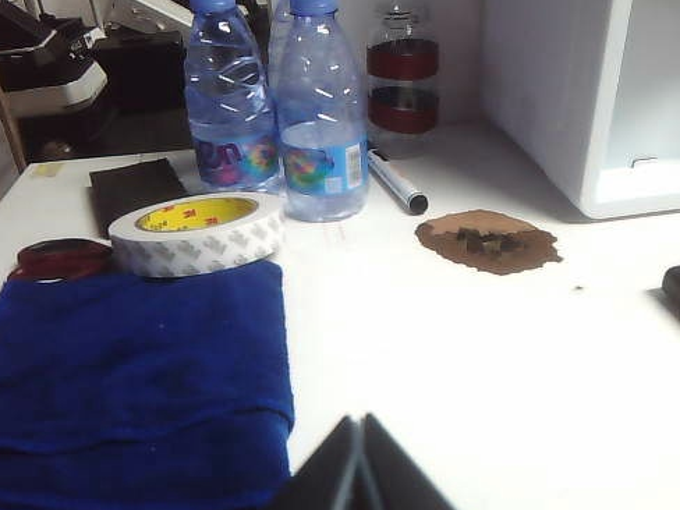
If I'm looking through this camera, how far away is the surface at column 415, row 312? [cm]
roughly 37.8 centimeters
How far from the camera would you say the surface at column 549, row 301 is? [cm]
roughly 37.6 centimeters
Identify whichever of the surface at column 425, row 255 and the surface at column 507, row 505 lies farther from the camera.
the surface at column 425, row 255
The surface at column 583, row 427 or the surface at column 488, row 9: which one is farther away from the camera?
the surface at column 488, row 9
how far away is the surface at column 492, row 39 from the camera in this shot
[cm]
roughly 58.7 centimeters
Please compute the straight-line distance between the surface at column 583, row 427 and the surface at column 415, row 312. [cm]
roughly 11.9 centimeters
